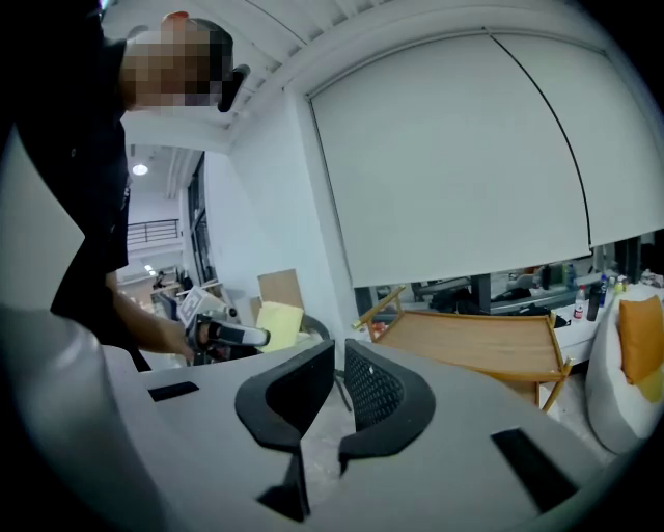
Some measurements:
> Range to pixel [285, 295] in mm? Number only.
1294
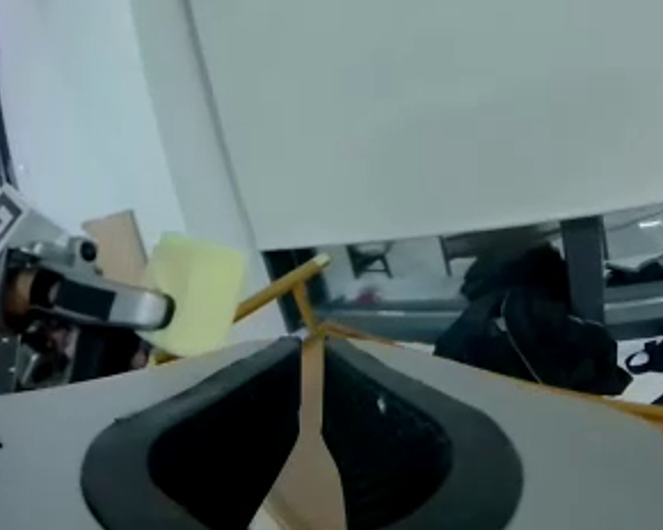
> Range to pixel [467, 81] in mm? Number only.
586
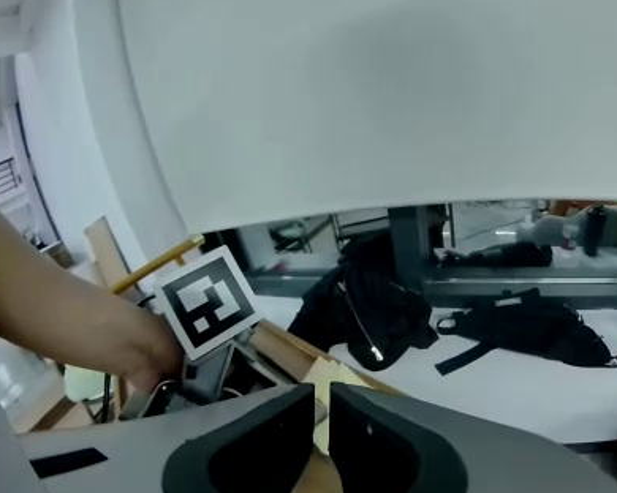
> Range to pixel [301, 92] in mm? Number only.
526
